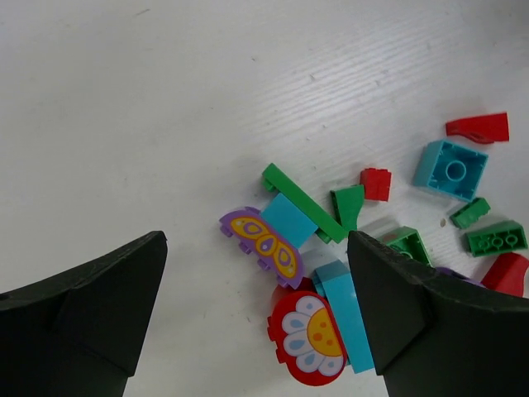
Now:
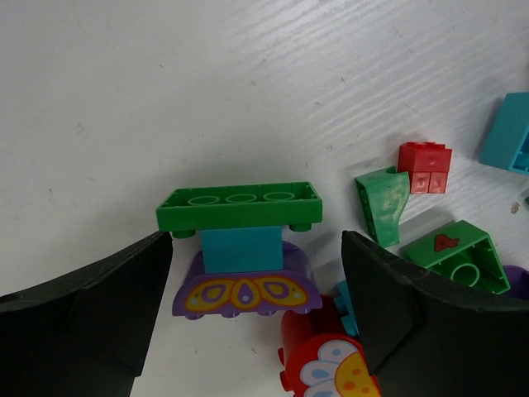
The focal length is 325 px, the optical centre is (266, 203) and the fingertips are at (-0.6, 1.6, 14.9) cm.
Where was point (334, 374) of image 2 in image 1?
[307, 325]
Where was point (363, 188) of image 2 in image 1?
[334, 195]
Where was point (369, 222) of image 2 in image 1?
[338, 220]
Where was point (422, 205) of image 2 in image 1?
[376, 213]
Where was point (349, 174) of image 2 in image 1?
[326, 188]
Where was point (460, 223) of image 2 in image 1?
[402, 227]
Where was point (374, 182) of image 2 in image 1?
[341, 190]
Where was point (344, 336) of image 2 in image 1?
[315, 294]
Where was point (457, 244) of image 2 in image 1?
[396, 237]
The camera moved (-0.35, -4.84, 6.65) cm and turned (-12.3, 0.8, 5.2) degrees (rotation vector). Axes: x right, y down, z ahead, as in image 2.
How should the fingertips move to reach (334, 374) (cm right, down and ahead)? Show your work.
Same point in image 1: (307, 325)
Lens distortion: small
Corrected for the turn = (307, 325) rotated by (12.3, -0.8, -5.2) degrees = (308, 247)
Disparity in y = 247 - 374 = -127 px
Pixels from centre = 247 - 203 = 44 px
Depth = (focal length * move down - pixels from centre * move ahead) / disparity = (325 * (-4.84) - 44 * 6.65) / (-127) = (-1573 - 292.6) / (-127) = -1865.6 / (-127) = 14.7 cm
Right of the camera = (x - centre x) * depth / focal length = (334 - 266) * 14.7 / 325 = 3.1 cm
Down from the camera = (y - centre y) * depth / focal length = (374 - 203) * 14.7 / 325 = 7.7 cm
From the fingertips = (right, down, depth) - fingertips = (3.1, 7.7, 14.7) - (-0.6, 1.6, 14.9) = (3.7, 6.1, -0.2) cm
Would closing now pinch that exact spot? no
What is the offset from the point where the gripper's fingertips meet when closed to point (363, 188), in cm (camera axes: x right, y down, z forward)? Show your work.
Same point in image 1: (334, 195)
Lens distortion: small
Corrected for the turn = (334, 195) rotated by (12.3, -0.8, -5.2) degrees = (327, 118)
Disparity in y = 118 - 188 = -70 px
Pixels from centre = 118 - 203 = -85 px
Depth = (focal length * move down - pixels from centre * move ahead) / disparity = (325 * (-4.84) - (-85) * 6.65) / (-70) = (-1573 - (-565.25)) / (-70) = -1007.75 / (-70) = 14.4 cm
Right of the camera = (x - centre x) * depth / focal length = (363 - 266) * 14.4 / 325 = 4.3 cm
Down from the camera = (y - centre y) * depth / focal length = (188 - 203) * 14.4 / 325 = -0.7 cm
From the fingertips = (right, down, depth) - fingertips = (4.3, -0.7, 14.4) - (-0.6, 1.6, 14.9) = (4.9, -2.3, -0.5) cm
Would closing now pinch that exact spot? no
